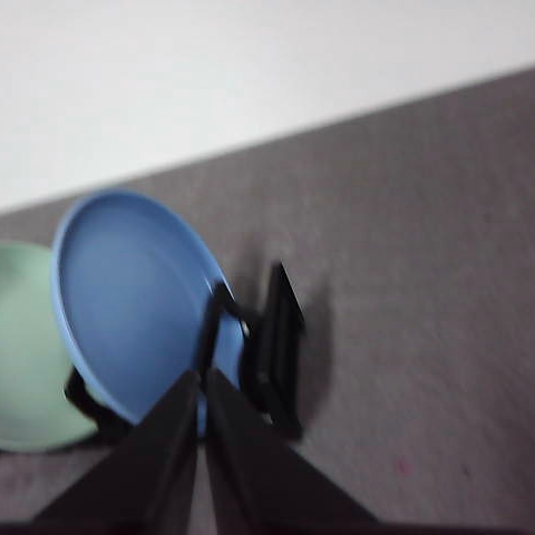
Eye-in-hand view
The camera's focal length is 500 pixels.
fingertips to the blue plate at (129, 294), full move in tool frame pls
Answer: Left: 5.5 centimetres / down: 9.1 centimetres / forward: 25.3 centimetres
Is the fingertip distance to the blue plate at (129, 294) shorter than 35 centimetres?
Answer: Yes
